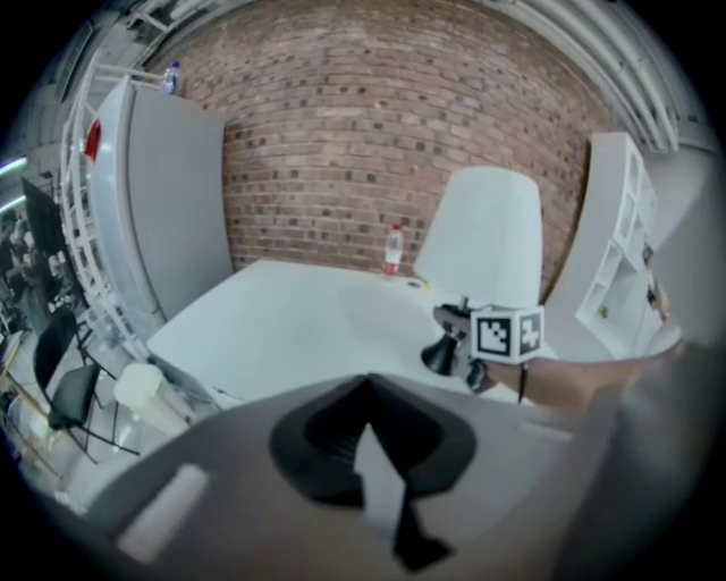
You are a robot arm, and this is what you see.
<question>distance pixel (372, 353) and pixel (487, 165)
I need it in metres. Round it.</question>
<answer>0.93</answer>
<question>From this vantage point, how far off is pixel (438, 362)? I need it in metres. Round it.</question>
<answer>0.33</answer>
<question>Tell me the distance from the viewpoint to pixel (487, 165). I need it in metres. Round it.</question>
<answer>0.58</answer>
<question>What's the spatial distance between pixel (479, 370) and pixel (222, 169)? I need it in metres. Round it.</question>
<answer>1.28</answer>
